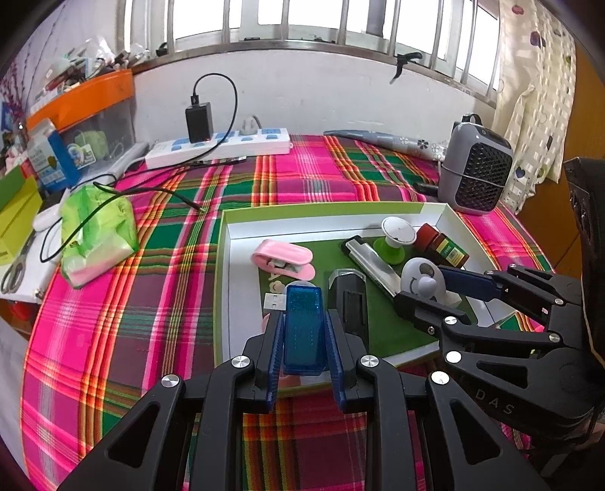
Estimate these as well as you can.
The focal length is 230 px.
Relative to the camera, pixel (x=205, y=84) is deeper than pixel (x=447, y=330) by 31.9cm.
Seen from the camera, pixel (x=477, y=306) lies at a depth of 17.8cm.
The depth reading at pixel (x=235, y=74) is 41.4cm.
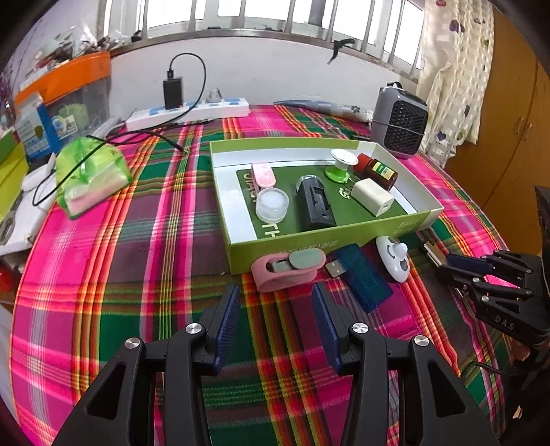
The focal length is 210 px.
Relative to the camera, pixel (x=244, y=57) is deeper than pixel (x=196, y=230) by 27.4cm.
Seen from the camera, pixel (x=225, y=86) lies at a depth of 50.5cm.
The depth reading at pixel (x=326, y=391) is 10.1cm.
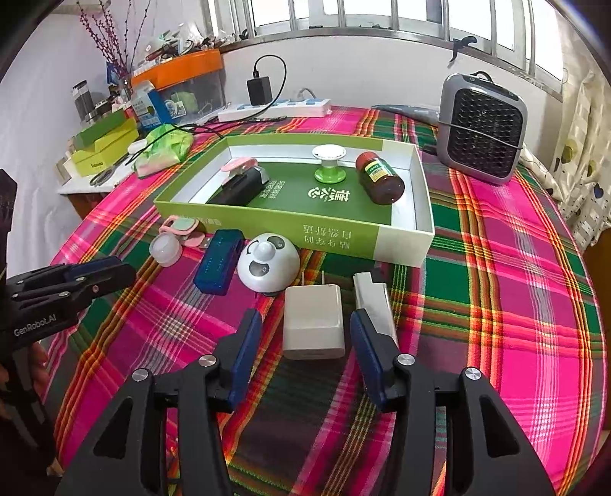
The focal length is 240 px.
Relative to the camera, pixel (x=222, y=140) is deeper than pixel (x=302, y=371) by 15.0cm.
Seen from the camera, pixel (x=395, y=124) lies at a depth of 37.2cm.
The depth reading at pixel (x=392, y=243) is 14.9cm.
